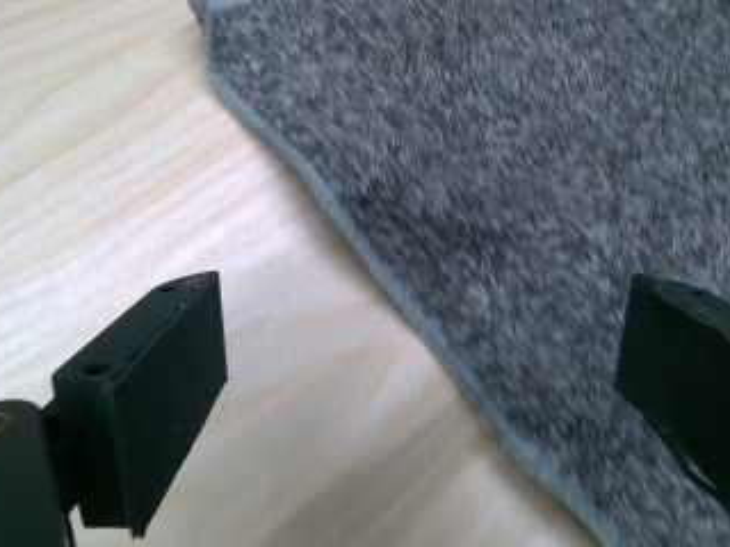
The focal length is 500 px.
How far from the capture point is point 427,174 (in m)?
0.155

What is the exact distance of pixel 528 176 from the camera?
15.8cm

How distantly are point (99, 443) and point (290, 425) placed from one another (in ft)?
0.216

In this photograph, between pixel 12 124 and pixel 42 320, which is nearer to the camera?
pixel 42 320

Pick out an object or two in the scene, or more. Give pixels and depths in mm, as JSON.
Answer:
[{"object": "cloth", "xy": [582, 149], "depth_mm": 164}]

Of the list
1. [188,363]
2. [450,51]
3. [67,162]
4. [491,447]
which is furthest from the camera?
[450,51]

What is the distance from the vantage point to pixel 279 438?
12.5 cm

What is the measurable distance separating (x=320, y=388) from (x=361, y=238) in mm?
44

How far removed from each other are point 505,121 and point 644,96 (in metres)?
0.056

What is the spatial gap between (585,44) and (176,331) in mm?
182

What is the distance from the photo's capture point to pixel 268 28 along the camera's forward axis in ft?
0.582

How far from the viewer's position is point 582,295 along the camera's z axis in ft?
0.467

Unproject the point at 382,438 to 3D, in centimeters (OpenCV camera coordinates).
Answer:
(0.4, 4.3, 12.7)

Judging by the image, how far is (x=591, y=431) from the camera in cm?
12.8

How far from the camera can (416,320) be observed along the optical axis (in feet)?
0.456

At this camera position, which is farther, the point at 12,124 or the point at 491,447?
the point at 12,124

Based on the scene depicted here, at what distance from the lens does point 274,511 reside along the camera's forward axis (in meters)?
0.119

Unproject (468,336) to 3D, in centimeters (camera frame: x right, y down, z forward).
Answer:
(2.9, 1.8, 13.8)
